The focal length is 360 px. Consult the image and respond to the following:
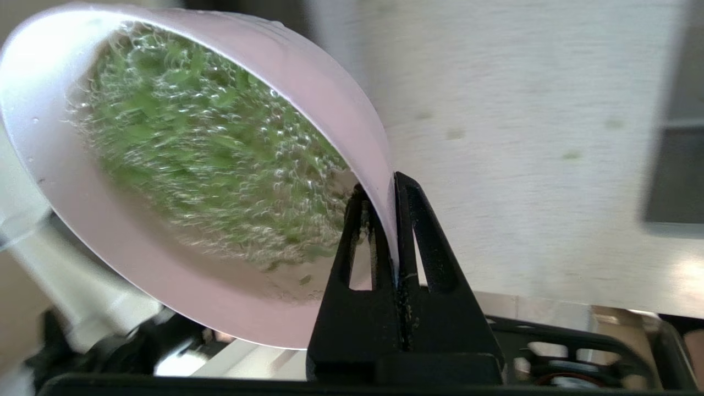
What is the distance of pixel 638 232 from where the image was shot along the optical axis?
0.322m

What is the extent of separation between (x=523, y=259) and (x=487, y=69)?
200 millimetres

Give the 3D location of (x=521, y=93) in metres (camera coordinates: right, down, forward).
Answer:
(0.143, -0.088, 0.300)

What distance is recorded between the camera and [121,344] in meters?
0.564

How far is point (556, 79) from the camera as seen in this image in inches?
11.28

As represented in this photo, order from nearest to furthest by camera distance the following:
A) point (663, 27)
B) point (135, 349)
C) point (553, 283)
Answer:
point (663, 27)
point (553, 283)
point (135, 349)

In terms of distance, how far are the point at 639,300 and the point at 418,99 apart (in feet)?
0.996

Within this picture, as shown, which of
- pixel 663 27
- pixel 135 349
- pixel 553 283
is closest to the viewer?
pixel 663 27

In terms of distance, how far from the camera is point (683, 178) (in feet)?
0.954

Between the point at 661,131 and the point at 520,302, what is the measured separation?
0.221 m

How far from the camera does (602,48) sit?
26.7cm

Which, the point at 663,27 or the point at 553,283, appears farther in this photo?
the point at 553,283

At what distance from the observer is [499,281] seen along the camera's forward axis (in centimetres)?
39.7

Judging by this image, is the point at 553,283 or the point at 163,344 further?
the point at 163,344

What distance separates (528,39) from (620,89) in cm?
8.1

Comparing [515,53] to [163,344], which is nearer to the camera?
[515,53]

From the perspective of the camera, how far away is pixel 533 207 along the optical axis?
34.1 cm

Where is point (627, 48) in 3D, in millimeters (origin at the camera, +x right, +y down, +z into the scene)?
(204, -111, 261)

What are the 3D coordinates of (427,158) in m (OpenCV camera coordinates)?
(0.074, -0.039, 0.357)

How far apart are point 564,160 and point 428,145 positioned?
0.396ft

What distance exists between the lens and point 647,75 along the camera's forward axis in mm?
264

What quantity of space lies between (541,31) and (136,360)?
701 mm

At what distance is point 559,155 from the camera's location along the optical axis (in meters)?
0.311
